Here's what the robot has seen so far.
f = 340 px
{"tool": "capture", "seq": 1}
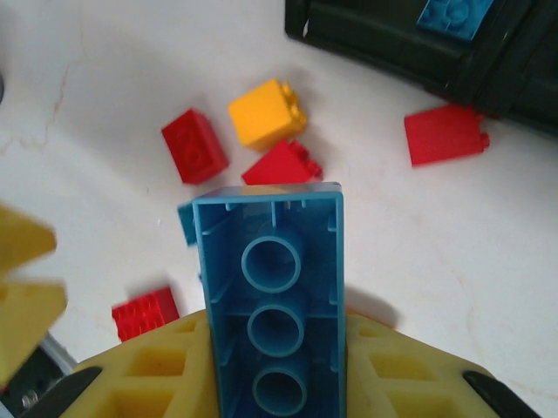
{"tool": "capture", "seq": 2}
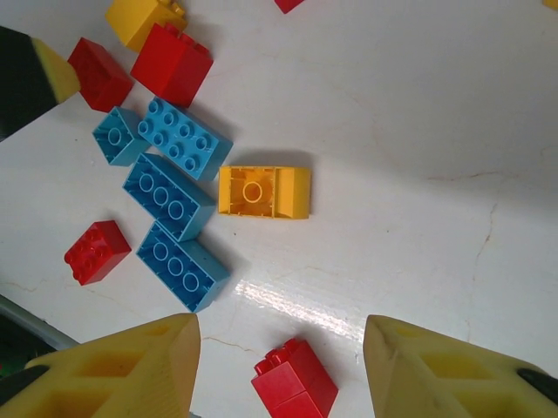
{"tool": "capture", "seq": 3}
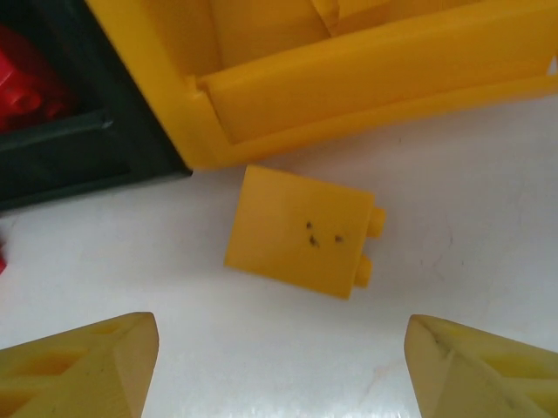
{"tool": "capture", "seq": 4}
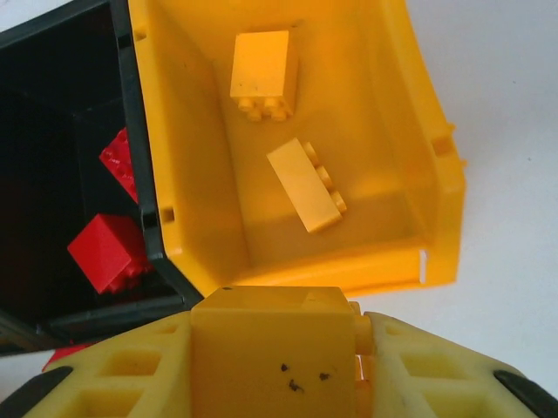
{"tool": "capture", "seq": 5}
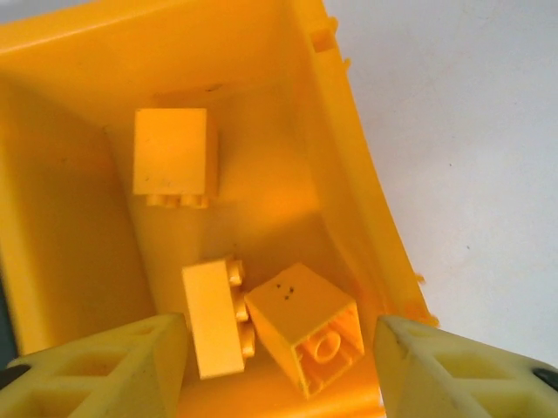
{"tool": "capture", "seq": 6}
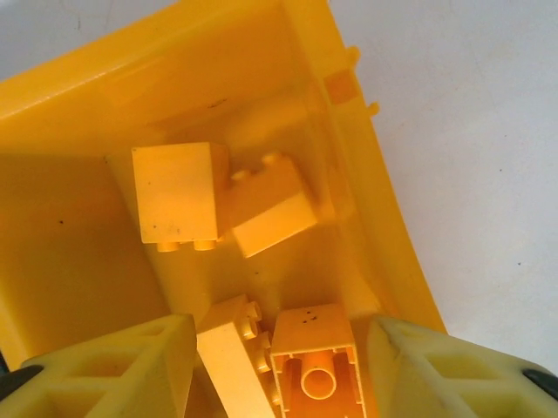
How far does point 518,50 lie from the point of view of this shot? 5.7 in.
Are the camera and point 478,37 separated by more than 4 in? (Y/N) Y.
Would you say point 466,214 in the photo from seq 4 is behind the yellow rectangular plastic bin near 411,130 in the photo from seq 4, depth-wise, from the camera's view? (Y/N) Y.
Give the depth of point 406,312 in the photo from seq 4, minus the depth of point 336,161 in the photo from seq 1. -1.7 in.
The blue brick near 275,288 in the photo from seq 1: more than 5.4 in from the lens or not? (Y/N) N.
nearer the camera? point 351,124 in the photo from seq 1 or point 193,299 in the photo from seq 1 Point 351,124 in the photo from seq 1.
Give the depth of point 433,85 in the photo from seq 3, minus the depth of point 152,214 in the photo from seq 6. -1.7 in.
